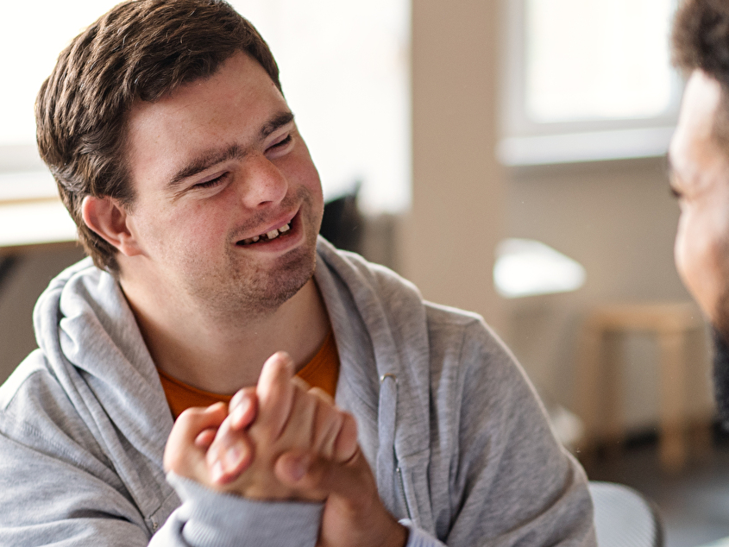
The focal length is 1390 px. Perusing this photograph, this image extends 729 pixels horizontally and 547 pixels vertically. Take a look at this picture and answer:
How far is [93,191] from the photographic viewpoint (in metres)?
1.23

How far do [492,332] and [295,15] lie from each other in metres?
2.17

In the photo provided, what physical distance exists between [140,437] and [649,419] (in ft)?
11.3

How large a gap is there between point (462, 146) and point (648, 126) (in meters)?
1.58

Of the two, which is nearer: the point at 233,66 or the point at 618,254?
the point at 233,66

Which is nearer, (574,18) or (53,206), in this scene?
(53,206)

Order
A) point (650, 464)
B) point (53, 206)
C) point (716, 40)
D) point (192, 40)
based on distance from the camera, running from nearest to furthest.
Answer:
point (716, 40) < point (192, 40) < point (53, 206) < point (650, 464)

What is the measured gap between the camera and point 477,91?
3.26 m

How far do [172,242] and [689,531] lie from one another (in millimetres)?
2582

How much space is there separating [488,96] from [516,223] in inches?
34.9

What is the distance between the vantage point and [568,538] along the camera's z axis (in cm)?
126

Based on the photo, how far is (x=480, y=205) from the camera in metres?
3.33

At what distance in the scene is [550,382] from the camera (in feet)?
13.6

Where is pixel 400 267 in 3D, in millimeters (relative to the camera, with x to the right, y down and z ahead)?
(85, -15, 3258)

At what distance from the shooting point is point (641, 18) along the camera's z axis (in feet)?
15.1

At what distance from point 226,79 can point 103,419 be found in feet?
1.02

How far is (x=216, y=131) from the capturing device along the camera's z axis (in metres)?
1.16

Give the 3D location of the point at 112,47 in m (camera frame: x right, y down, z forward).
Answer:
(-0.21, -0.19, 1.16)

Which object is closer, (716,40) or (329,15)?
(716,40)

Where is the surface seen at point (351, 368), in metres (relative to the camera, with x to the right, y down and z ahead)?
(-0.01, 0.09, 1.28)

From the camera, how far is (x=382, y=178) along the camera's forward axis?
327 cm

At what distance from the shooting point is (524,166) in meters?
4.01

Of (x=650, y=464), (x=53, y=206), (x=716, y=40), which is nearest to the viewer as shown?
(x=716, y=40)
